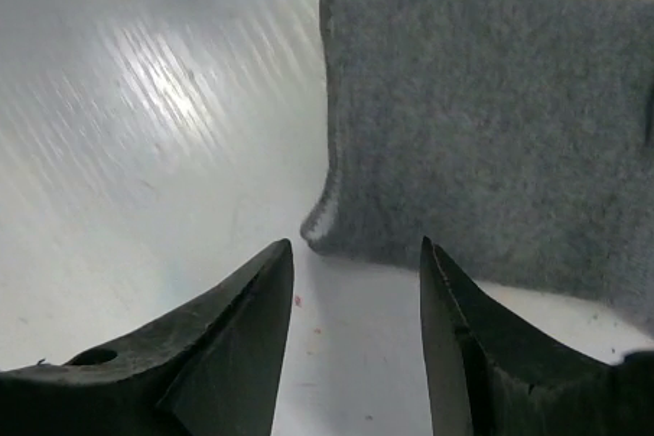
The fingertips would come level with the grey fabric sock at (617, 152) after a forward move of 3.3 cm.
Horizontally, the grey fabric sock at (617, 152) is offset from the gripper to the right.
